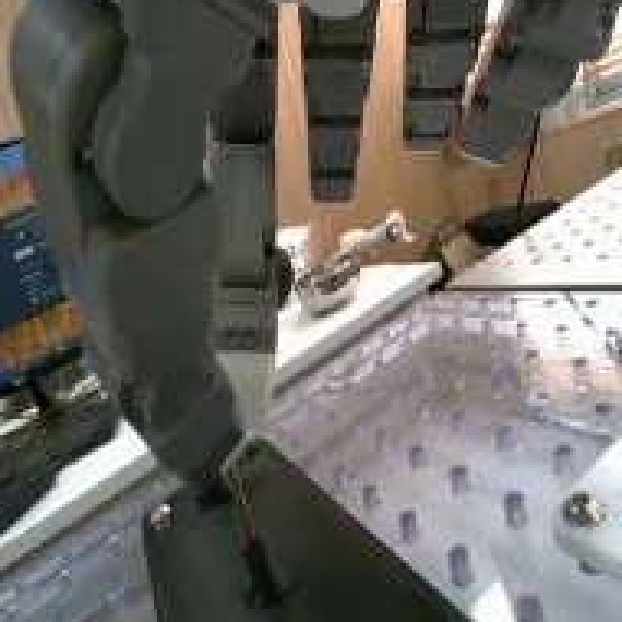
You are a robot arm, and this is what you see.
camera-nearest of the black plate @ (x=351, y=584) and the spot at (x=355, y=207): The black plate @ (x=351, y=584)
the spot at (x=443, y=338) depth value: 28.1 centimetres
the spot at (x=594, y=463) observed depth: 14.4 centimetres
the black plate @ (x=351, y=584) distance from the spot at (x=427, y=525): 3.5 centimetres
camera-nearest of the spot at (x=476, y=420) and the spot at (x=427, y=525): The spot at (x=427, y=525)
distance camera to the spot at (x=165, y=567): 17.8 centimetres
